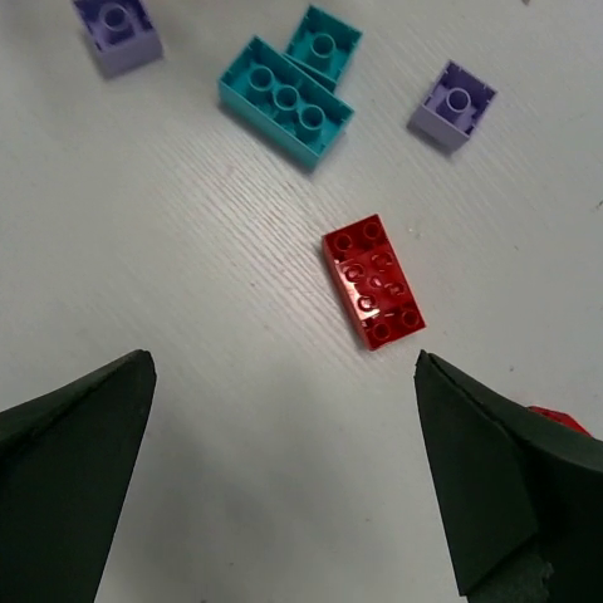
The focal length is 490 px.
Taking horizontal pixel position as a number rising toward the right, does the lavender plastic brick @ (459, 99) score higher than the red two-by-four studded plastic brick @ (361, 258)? Yes.
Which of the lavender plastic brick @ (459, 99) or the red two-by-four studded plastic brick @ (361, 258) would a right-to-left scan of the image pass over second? The red two-by-four studded plastic brick.
